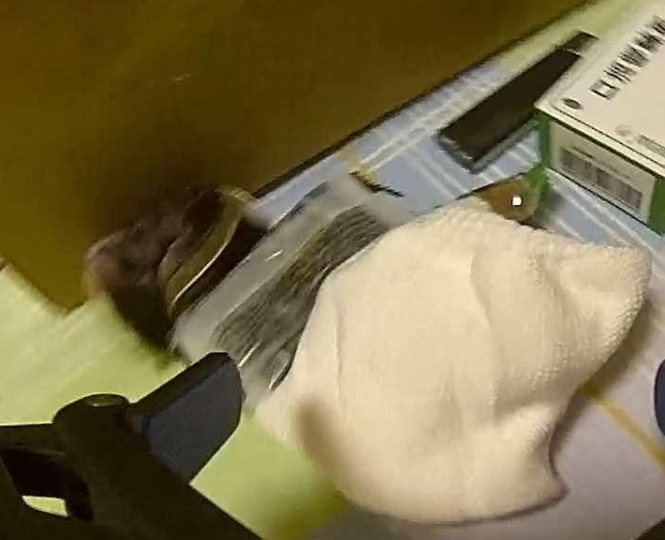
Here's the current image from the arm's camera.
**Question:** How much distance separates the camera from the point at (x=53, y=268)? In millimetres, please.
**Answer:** Around 242 mm.

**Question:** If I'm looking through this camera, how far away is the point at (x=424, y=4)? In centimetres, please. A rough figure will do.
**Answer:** Maybe 24 cm.

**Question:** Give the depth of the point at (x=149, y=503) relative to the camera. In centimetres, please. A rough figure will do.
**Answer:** It's 8 cm away.

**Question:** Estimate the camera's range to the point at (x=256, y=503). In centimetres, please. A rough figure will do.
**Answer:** I'd say 21 cm.

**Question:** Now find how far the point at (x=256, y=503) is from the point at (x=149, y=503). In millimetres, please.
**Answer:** Straight line: 140 mm.

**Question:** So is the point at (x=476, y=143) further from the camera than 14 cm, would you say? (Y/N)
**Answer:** Y.

